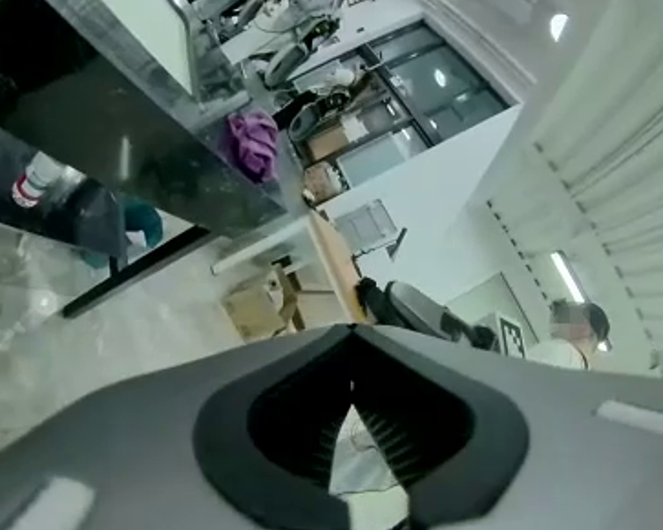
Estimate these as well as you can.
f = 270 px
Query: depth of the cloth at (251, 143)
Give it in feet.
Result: 1.4
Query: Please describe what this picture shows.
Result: The picture shows a tilted, wide-angle view of a cluttered indoor workspace with a grey gripper in the foreground, a dark glossy table holding a purple cloth, a cardboard box, a black office chair, shelving, and a person wearing a cap near pale curtains.
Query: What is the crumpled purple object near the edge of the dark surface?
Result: It appears to be a piece of cloth.
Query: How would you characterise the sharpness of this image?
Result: The image is rather soft, with fine details appearing blurred.
